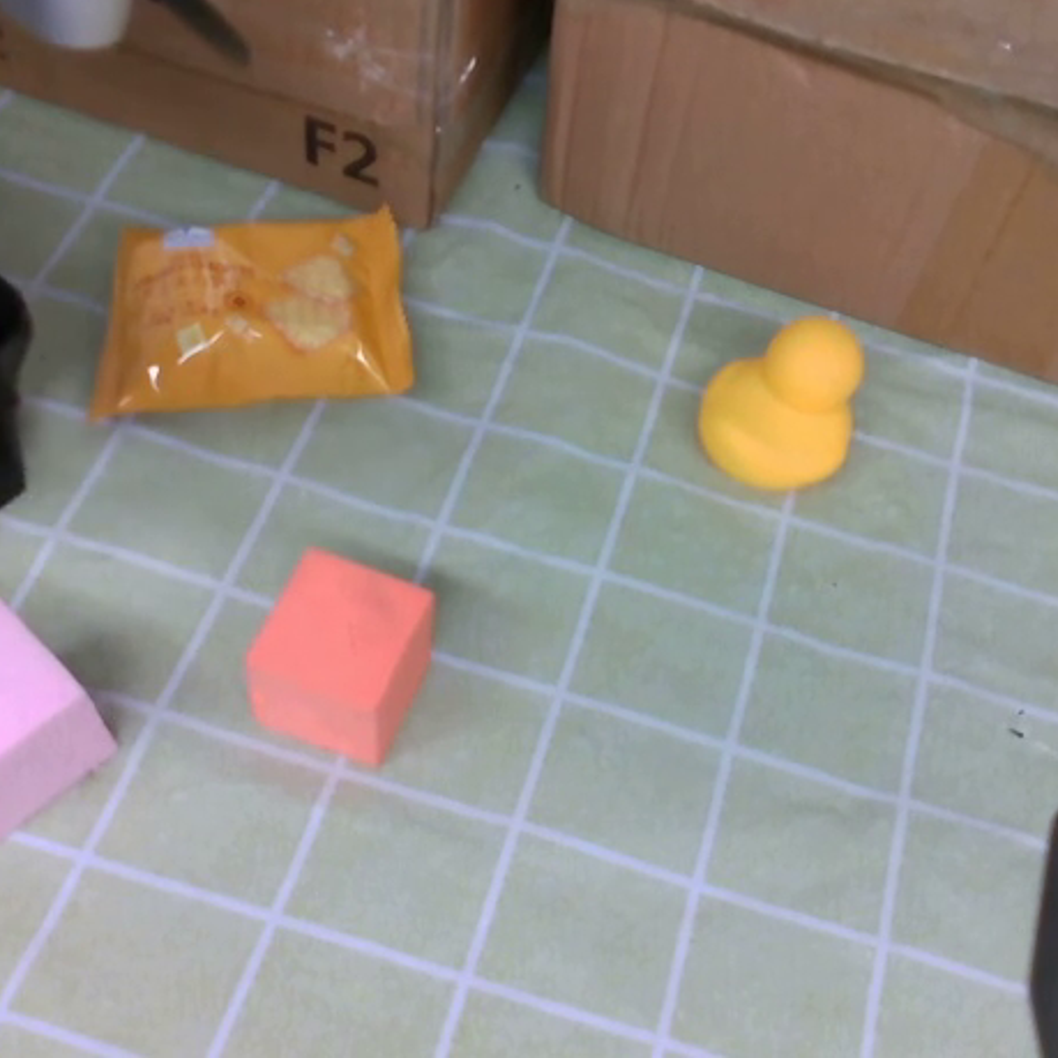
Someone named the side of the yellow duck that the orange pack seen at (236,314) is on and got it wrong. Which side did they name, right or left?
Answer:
right
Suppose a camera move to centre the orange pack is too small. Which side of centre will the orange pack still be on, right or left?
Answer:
left
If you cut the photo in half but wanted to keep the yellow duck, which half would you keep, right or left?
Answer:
right
